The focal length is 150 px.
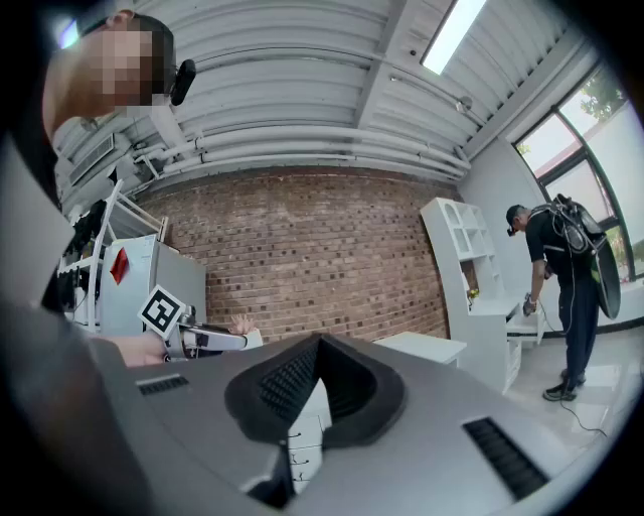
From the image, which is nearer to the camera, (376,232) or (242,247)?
(242,247)

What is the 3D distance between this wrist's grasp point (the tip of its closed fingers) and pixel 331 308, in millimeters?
1086

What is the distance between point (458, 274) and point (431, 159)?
1.464m

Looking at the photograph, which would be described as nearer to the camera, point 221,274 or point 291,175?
point 221,274

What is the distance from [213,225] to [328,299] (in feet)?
3.897

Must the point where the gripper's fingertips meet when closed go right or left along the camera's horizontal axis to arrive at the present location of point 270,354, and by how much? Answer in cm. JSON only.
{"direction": "left", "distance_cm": 2.4}

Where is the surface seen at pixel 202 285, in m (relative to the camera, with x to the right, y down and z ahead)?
(-0.897, 0.187, 0.929)

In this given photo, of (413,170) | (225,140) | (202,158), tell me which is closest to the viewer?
(225,140)

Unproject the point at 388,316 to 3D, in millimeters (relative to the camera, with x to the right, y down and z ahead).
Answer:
(545, 485, 1196)

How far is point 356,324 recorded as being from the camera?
3.741 feet

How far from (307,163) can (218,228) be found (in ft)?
3.662

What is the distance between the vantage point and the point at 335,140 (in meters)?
1.271

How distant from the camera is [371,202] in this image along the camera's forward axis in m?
1.478

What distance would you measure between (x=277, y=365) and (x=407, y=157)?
207.3 cm

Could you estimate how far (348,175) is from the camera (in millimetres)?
1531

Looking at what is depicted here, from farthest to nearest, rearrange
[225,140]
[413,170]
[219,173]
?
[413,170]
[219,173]
[225,140]

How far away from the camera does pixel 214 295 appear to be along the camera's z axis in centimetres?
101.4

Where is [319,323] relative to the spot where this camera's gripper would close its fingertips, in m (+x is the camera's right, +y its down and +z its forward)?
(-0.036, 0.423, 0.993)

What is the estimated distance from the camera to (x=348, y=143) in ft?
4.216

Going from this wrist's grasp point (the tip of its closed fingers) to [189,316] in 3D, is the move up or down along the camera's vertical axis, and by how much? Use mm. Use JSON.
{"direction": "down", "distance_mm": 51}

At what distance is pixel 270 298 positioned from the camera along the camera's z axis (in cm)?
108.7

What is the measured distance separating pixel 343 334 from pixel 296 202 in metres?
1.206

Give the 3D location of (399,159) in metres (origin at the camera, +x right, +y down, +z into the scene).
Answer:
(0.911, -1.223, 1.539)

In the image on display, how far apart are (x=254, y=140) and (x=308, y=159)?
59.8 centimetres

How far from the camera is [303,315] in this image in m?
1.095

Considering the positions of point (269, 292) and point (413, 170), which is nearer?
point (269, 292)

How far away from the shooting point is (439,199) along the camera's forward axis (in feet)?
4.120
